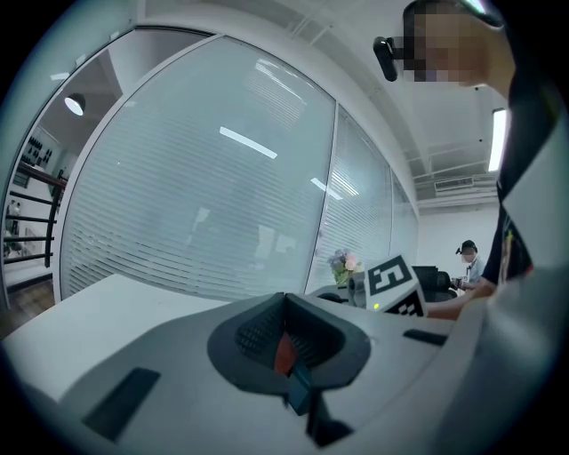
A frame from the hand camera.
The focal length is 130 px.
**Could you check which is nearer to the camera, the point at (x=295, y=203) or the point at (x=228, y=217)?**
The point at (x=228, y=217)

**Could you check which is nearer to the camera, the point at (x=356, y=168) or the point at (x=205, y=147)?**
The point at (x=205, y=147)

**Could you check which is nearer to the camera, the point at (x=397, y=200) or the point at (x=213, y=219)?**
The point at (x=213, y=219)

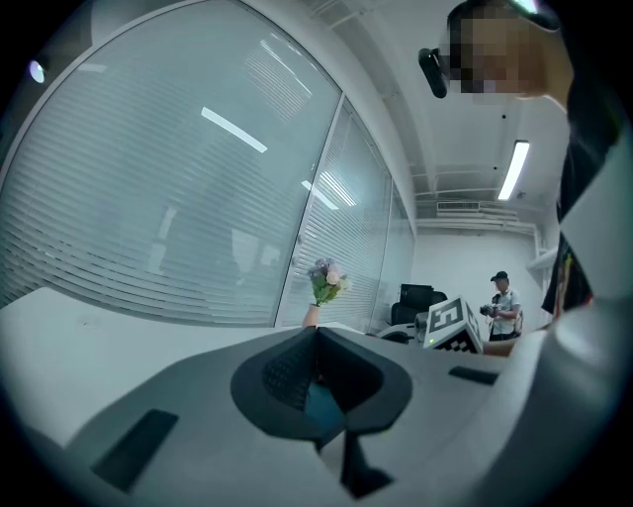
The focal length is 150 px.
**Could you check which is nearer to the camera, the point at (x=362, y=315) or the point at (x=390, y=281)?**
The point at (x=362, y=315)

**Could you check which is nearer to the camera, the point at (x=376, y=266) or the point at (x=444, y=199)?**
The point at (x=376, y=266)

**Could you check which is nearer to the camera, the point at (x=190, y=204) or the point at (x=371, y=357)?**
The point at (x=371, y=357)

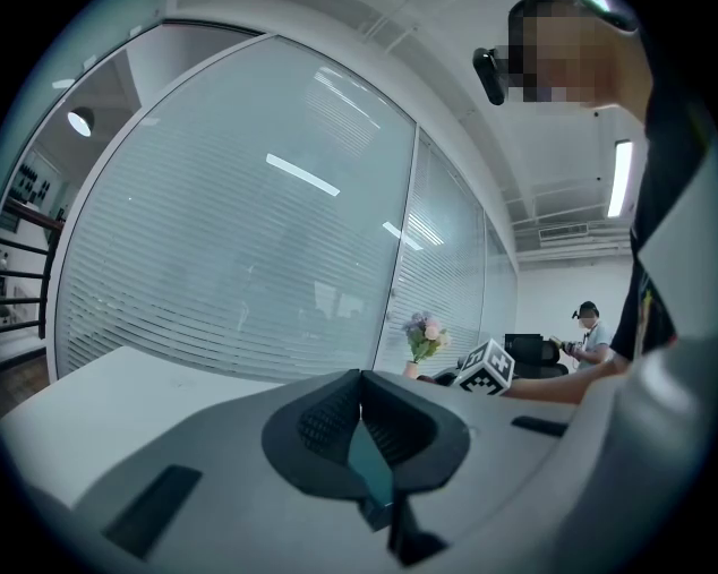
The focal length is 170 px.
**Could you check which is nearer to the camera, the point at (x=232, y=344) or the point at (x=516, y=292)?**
The point at (x=232, y=344)

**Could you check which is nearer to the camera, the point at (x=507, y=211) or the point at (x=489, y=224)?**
The point at (x=489, y=224)

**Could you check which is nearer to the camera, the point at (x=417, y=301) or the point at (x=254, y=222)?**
The point at (x=254, y=222)

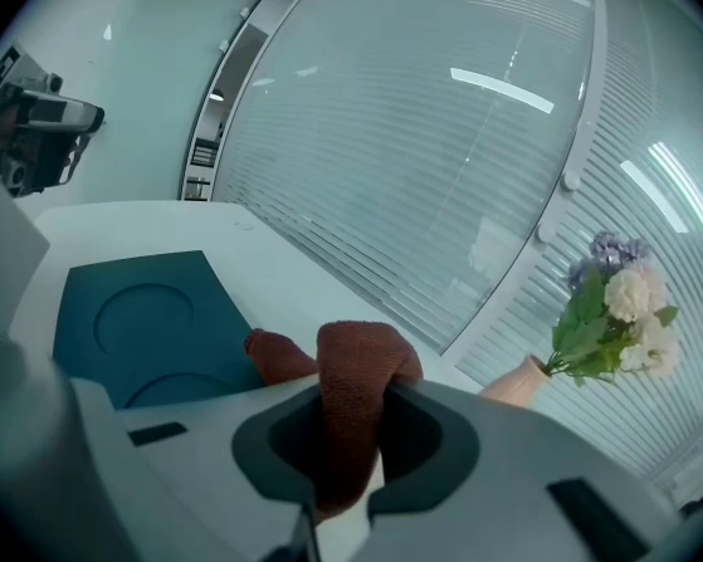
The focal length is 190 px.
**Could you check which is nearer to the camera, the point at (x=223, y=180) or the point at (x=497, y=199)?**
The point at (x=497, y=199)

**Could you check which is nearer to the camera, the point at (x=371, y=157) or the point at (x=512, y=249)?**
The point at (x=512, y=249)

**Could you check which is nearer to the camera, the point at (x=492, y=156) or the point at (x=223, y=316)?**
The point at (x=223, y=316)

